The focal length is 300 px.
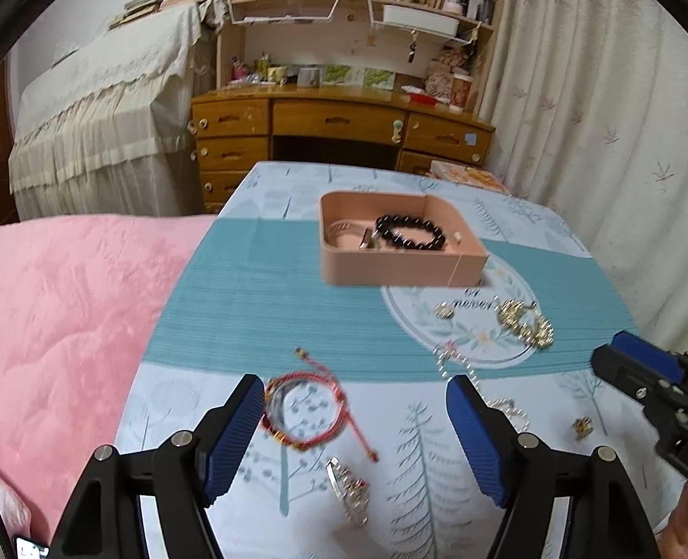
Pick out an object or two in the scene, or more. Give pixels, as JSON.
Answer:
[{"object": "pink bed", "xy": [54, 323]}, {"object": "red cord bracelet", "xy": [305, 413]}]

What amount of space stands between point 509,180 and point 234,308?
1.042 m

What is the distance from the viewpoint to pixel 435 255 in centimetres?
28.7

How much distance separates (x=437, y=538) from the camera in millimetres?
136

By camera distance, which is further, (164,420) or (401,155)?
(401,155)

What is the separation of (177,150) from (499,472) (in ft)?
4.556

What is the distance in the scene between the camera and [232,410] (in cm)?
8.5

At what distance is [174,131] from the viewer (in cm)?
99.5

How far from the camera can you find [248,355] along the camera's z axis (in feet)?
0.778

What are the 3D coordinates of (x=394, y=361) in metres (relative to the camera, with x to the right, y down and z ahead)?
(0.043, 0.070, 0.245)

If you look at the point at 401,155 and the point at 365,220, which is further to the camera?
the point at 401,155

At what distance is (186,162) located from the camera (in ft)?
3.705

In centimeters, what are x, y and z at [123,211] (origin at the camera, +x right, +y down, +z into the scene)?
(-107.0, -35.4, 113.0)

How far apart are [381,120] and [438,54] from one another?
0.681 meters

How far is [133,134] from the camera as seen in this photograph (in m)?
0.887

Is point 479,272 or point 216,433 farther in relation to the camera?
point 479,272

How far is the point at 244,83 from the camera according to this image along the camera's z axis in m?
1.114

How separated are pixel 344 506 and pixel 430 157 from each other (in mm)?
1141
